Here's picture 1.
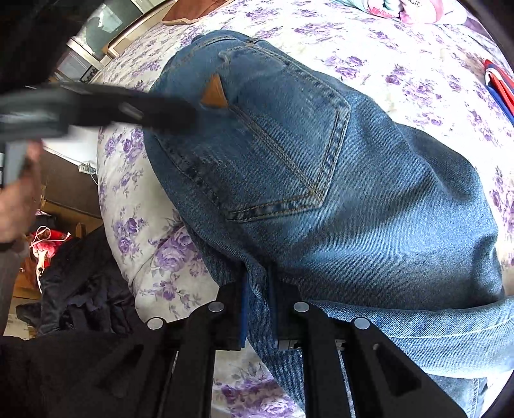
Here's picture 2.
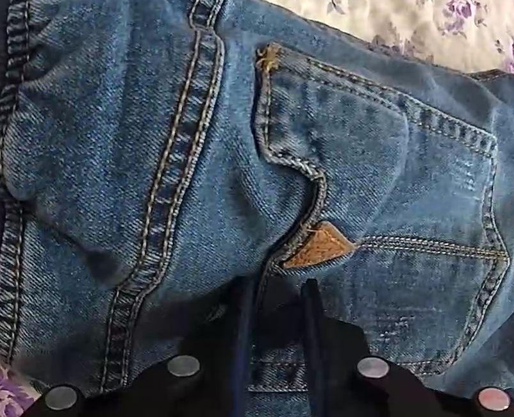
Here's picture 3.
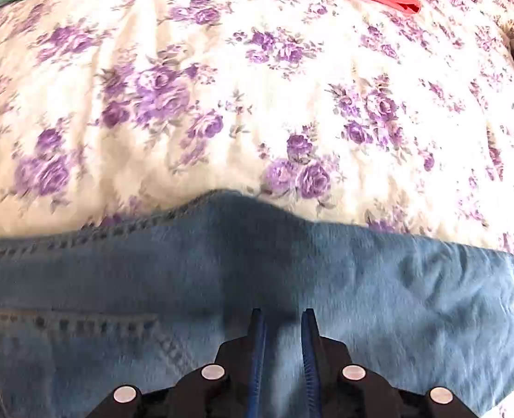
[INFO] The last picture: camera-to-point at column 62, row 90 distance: 14 cm.
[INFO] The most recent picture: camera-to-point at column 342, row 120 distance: 19 cm.
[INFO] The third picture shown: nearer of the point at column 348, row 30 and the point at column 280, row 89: The point at column 280, row 89.
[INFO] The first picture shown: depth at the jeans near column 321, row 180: 9 cm.
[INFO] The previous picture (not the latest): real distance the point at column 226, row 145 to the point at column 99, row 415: 7 cm.
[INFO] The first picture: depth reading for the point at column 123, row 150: 20 cm.
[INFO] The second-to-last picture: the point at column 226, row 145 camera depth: 10 cm.
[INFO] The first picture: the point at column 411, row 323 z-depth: 7 cm.
